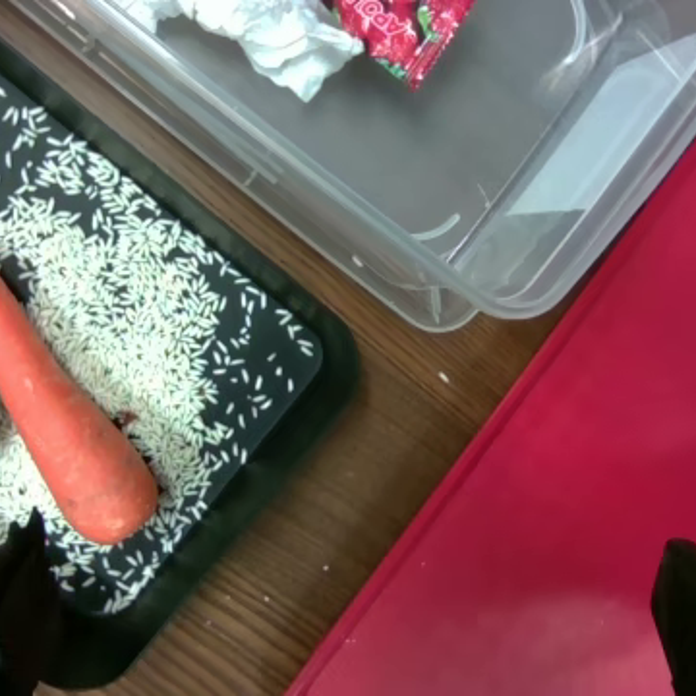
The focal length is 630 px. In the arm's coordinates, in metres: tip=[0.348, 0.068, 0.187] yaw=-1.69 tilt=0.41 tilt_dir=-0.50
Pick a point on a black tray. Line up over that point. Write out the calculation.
Black tray: pixel (298, 377)
Where the gripper would land: (283, 391)
Error right in the image ≈ 0.007 m
Error up in the image ≈ 0.007 m
Image right, in the arm's axes = (cos(yaw), sin(yaw)) = (cos(-1.69), sin(-1.69)) = (-0.119, -0.993)
Image up, in the arm's axes = (-sin(yaw), cos(yaw)) = (0.993, -0.119)
Move = error right × image right + error up × image up = 0.007 × (-0.119, -0.993) + 0.007 × (0.993, -0.119) = (0.006, -0.008) m
Target = tip + move = (0.348, 0.068) + (0.006, -0.008) = (0.354, 0.060) m
Distance to move = √(0.006² + (-0.008)²) = 0.010 m
Already lined up (within 0.02 m)? 0.010 < 0.02, so yes
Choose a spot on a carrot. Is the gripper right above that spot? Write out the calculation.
Carrot: pixel (47, 414)
Where the gripper would land: (283, 391)
Error right in the image ≈ -0.093 m
Error up in the image ≈ -0.004 m
Image right, in the arm's axes = (cos(yaw), sin(yaw)) = (cos(-1.69), sin(-1.69)) = (-0.119, -0.993)
Image up, in the arm's axes = (-sin(yaw), cos(yaw)) = (0.993, -0.119)
Move = error right × image right + error up × image up = -0.093 × (-0.119, -0.993) + (-0.004) × (0.993, -0.119) = (0.007, 0.093) m
Target = tip + move = (0.348, 0.068) + (0.007, 0.093) = (0.355, 0.161) m
Distance to move = √(0.007² + 0.093²) = 0.093 m
Lined up (within 0.02 m)? 0.093 ≥ 0.02, so no
